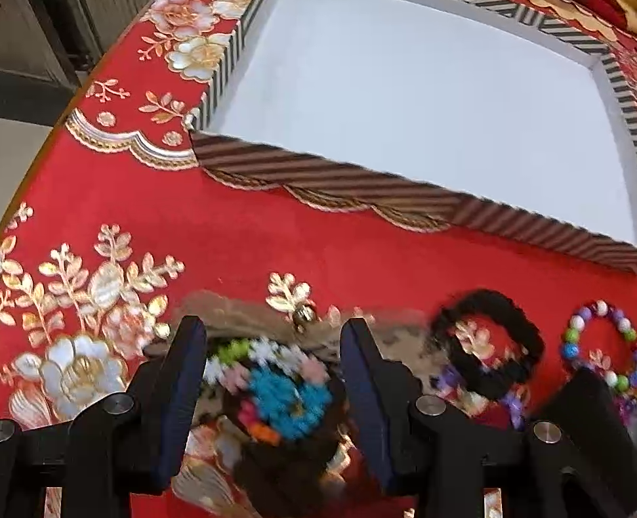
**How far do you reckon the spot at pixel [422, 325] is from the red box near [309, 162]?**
Red box not visible

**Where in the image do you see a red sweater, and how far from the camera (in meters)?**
No red sweater in view

**I want to know how far the spot at pixel [129, 144] is from the spot at pixel [344, 275].**
About 0.157m

**Any black scrunchie in view? Write 1 for yes and 0 for no.**
1

**What is the depth value of the spot at pixel [81, 349]?**
About 0.186m

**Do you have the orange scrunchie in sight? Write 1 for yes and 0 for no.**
0

